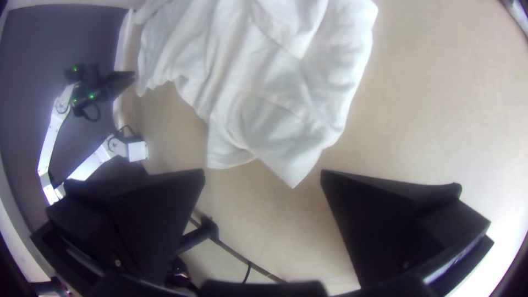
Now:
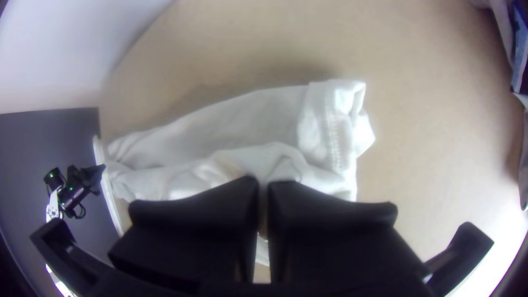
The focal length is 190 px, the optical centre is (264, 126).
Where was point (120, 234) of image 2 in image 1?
[118, 103]
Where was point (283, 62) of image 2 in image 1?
out of view
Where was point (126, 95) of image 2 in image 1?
out of view
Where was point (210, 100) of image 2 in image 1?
out of view
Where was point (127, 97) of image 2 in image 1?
out of view
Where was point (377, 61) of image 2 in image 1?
out of view
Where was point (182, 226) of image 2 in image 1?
on the gripper
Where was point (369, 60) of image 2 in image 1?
out of view
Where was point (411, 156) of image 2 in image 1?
out of view
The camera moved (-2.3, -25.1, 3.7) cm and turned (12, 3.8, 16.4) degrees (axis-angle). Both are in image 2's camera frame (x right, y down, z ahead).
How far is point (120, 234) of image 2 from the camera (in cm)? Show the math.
In image 1: (118, 103)
Lens distortion: too large to triangulate
Estimated depth ≈ 52.8 cm
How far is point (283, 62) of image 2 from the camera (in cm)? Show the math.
In image 1: out of view, so can't triangulate
Estimated depth ≈ 15.3 cm
